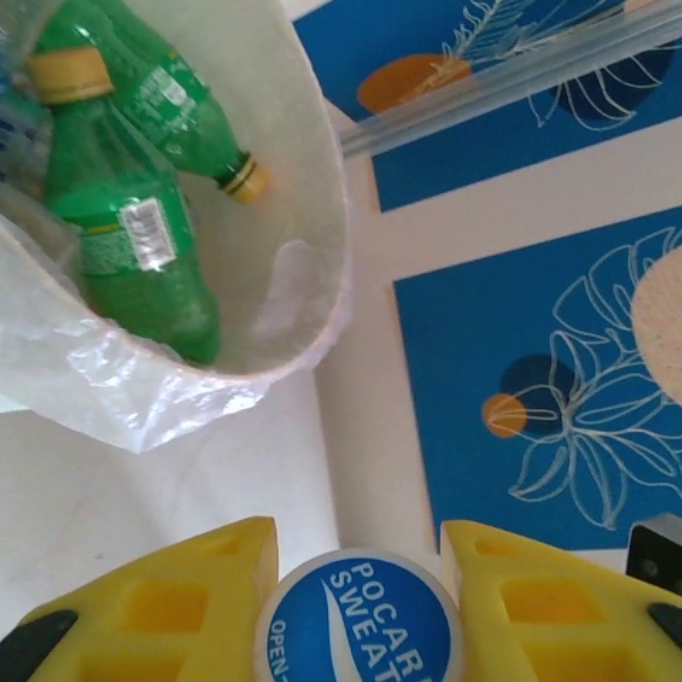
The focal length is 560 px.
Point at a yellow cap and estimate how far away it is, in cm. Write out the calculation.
Location: (71, 74)
Opposite edges: (33, 82), (105, 68)
Span in pixels = √((105 − 33)² + (82 − 68)²) = 73 px
True span ≈ 3.0 cm
Distance = focal length × true span ÷ span in pixels = 560 × 3.0 ÷ 73 = 23.0 cm
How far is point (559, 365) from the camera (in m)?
0.754
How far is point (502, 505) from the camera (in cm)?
77.9
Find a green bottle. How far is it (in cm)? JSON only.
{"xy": [162, 98], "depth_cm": 31.5}
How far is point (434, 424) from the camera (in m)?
0.828
